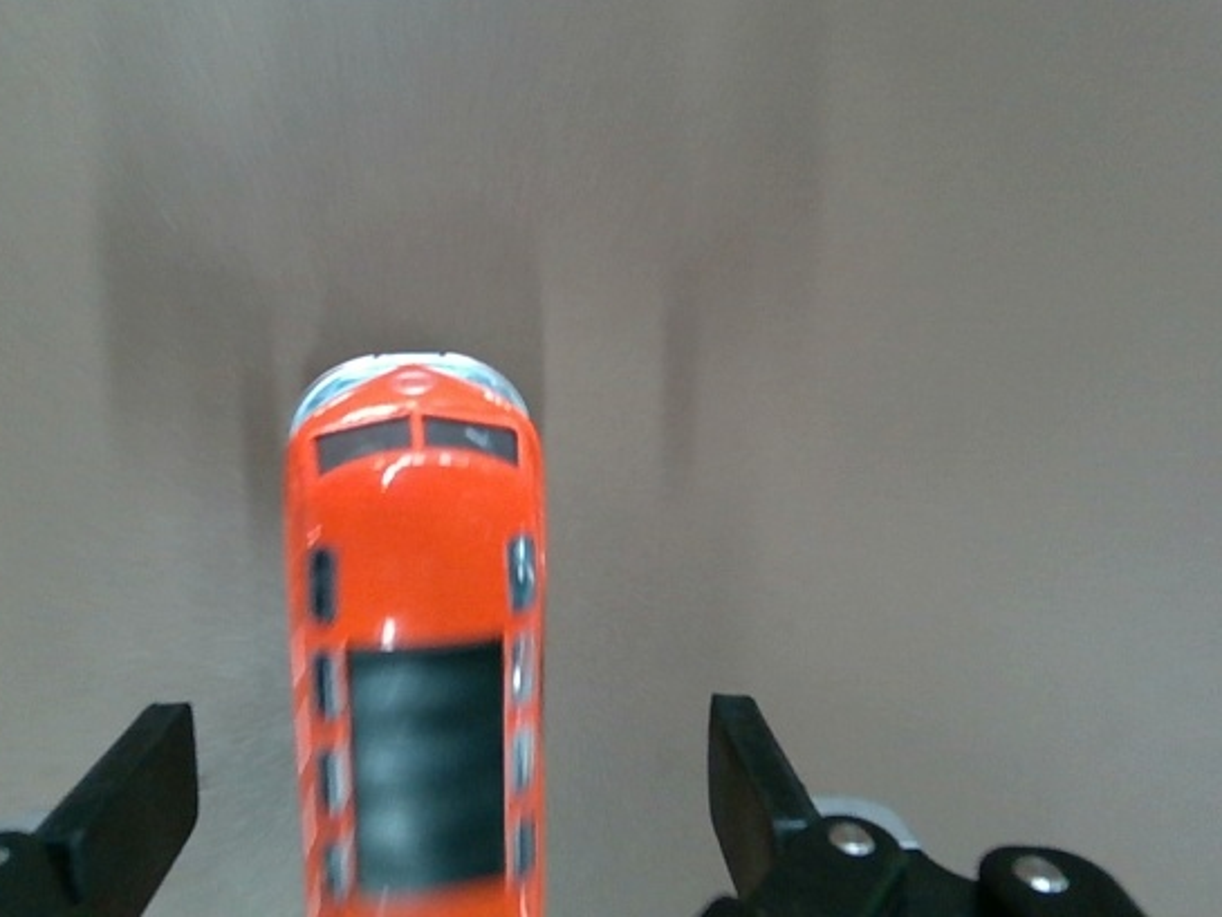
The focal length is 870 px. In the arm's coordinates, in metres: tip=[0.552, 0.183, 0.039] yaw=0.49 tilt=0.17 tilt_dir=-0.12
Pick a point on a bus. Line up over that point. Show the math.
Bus: pixel (422, 626)
Going straight down, the gripper lands at: (456, 717)
Gap right in the picture ≈ -0.006 m
Gap up in the picture ≈ 0.026 m
Picture right, in the arm's axes = (cos(yaw), sin(yaw)) = (cos(0.49), sin(0.49)) = (0.882, 0.471)
Picture up, in the arm's axes = (-sin(yaw), cos(yaw)) = (-0.471, 0.882)
Move = gap right × picture right + gap up × picture up = -0.006 × (0.882, 0.471) + 0.026 × (-0.471, 0.882) = (-0.018, 0.020) m
Target = tip + move = (0.552, 0.183) + (-0.018, 0.020) = (0.534, 0.203) m
Length of the move = √((-0.018)² + 0.020²) = 0.027 m
Already lined up (within 0.02 m)? 0.027 ≥ 0.02, so no
